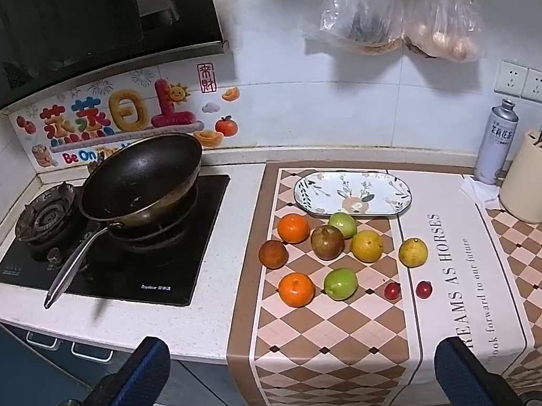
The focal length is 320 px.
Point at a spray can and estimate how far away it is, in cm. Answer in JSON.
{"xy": [502, 123], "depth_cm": 64.9}
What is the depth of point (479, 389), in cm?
7.5
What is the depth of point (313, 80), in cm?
69.5
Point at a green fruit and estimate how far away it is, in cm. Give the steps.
Location: (341, 282)
Endpoints: (328, 295), (353, 271)
Size in pixels = sqrt((353 - 328)^2 + (295 - 271)^2) = 35 px
Real size ≈ 6.0 cm
Distance = focal length * real size / size in pixels = 320 * 6.0 / 35 = 54.9 cm
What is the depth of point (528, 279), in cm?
57.3
